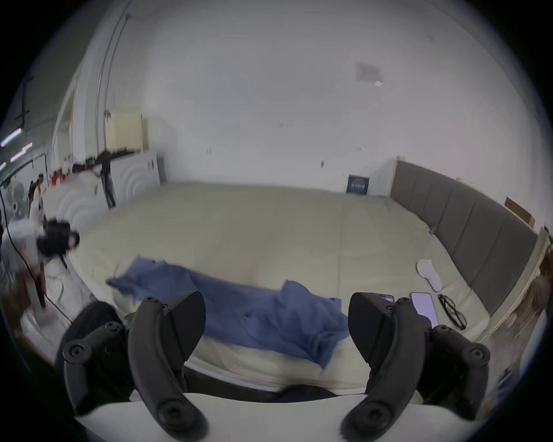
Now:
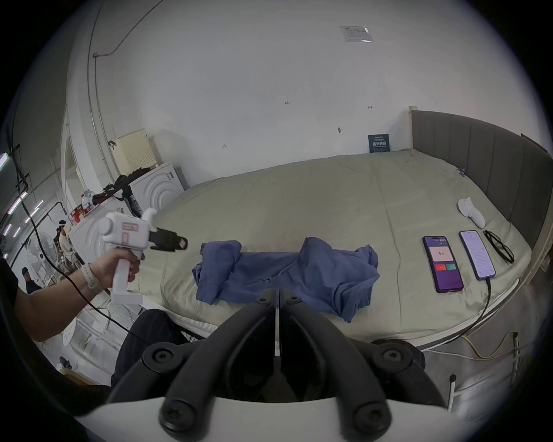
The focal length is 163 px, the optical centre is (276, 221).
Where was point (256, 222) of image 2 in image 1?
[212, 240]
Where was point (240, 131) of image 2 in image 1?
[228, 141]
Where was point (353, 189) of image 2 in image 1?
[315, 228]
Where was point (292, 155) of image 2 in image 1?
[271, 177]
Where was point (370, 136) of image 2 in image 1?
[350, 177]
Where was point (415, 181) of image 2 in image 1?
[380, 233]
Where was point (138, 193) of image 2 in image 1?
[115, 175]
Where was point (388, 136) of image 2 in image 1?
[369, 180]
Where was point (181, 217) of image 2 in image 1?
[147, 212]
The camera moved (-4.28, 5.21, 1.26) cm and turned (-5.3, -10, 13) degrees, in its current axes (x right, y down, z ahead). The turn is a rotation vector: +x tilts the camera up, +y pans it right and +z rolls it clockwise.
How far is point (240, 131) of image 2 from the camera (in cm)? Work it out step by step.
Same point in image 1: (228, 141)
Lens distortion: too large to triangulate
Estimated depth ≈ 122.2 cm
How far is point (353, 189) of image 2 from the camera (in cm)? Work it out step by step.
Same point in image 1: (315, 228)
Lens distortion: too large to triangulate
Estimated depth ≈ 59.8 cm
